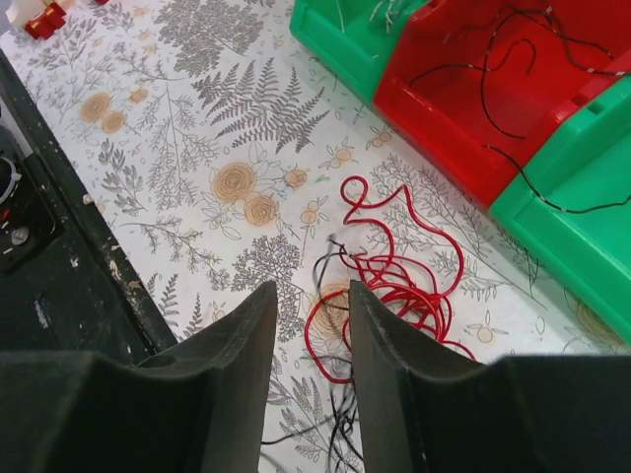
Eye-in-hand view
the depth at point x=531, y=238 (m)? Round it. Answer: about 0.23 meters
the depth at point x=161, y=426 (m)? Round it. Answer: about 0.05 meters
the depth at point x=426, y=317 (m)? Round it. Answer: about 0.26 meters
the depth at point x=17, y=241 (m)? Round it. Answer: about 0.37 meters
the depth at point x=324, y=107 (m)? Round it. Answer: about 0.34 meters
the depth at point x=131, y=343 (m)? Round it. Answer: about 0.31 meters
